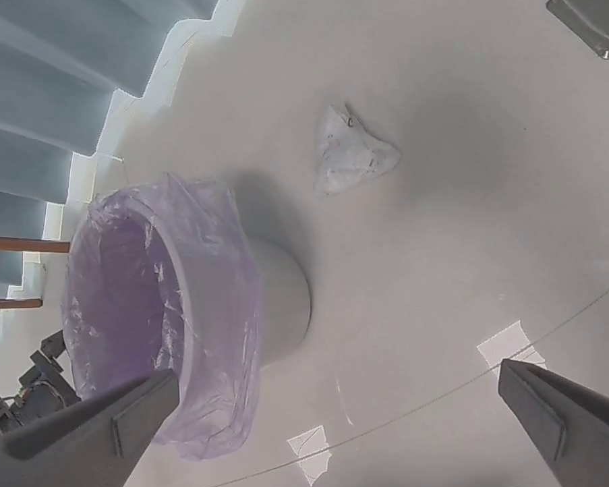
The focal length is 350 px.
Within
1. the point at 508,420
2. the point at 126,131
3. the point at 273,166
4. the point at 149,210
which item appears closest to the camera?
the point at 149,210

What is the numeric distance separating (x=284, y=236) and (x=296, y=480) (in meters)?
0.37

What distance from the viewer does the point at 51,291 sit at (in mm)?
876

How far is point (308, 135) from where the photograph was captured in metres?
0.50

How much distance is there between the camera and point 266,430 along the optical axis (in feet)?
1.67

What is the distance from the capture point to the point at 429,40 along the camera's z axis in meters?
0.42

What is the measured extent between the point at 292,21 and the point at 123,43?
0.34 meters

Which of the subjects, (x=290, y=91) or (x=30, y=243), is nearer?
(x=290, y=91)

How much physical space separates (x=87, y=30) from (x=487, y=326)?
79.0 centimetres

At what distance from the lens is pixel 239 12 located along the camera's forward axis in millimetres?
603

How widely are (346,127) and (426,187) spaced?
4.91 inches

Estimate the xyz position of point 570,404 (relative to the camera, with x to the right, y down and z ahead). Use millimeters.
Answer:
(58, 38, 61)

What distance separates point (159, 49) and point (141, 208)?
0.54 m

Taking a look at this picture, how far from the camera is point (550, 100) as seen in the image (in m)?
0.34

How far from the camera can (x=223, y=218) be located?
13.32 inches

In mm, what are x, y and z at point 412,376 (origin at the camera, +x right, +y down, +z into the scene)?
(130, 167, 410)

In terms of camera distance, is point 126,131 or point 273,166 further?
point 126,131

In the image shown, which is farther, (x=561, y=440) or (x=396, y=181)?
(x=396, y=181)

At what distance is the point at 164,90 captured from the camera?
2.253 ft

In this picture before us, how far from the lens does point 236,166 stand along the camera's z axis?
565mm

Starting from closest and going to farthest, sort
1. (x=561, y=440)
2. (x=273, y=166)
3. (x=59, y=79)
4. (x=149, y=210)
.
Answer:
1. (x=561, y=440)
2. (x=149, y=210)
3. (x=273, y=166)
4. (x=59, y=79)

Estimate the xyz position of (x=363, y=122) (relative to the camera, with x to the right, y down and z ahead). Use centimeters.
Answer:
(8.0, -16.8, 46.0)

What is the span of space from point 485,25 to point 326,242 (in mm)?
374
